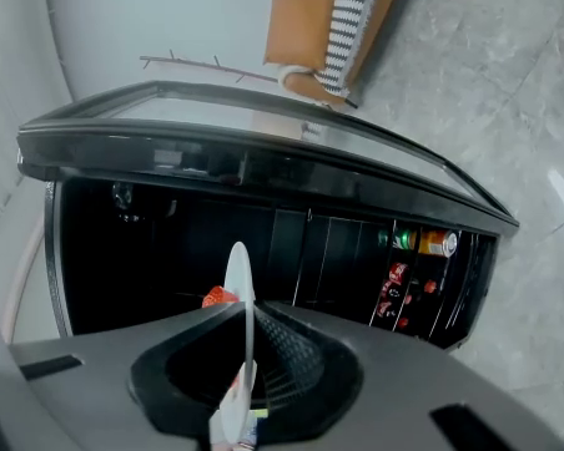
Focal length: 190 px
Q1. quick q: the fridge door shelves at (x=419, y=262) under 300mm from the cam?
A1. no

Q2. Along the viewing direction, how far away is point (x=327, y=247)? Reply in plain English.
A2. Point (x=327, y=247) sits about 569mm away.

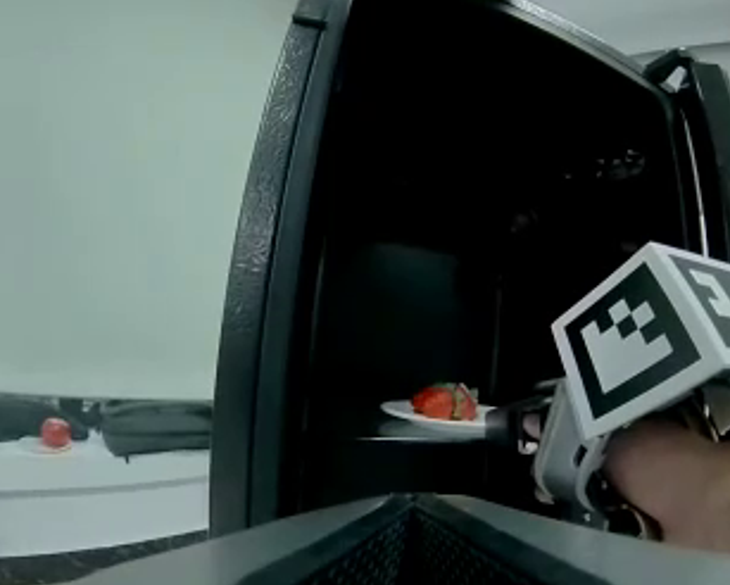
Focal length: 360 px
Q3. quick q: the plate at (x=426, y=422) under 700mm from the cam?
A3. yes

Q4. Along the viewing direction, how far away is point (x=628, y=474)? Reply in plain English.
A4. Point (x=628, y=474) sits about 114mm away.

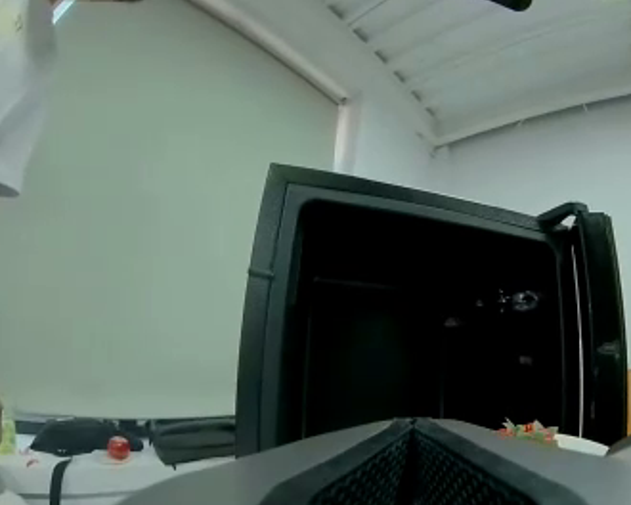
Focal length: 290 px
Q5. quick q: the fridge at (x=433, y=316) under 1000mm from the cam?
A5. yes

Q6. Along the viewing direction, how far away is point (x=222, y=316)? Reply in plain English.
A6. Point (x=222, y=316) sits about 1340mm away.

